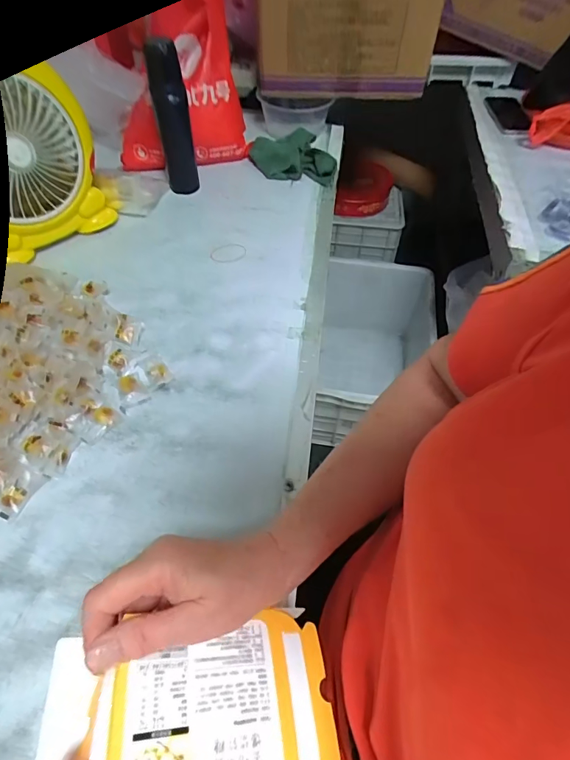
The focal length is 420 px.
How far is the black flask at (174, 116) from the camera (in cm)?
69.0
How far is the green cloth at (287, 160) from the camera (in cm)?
80.8
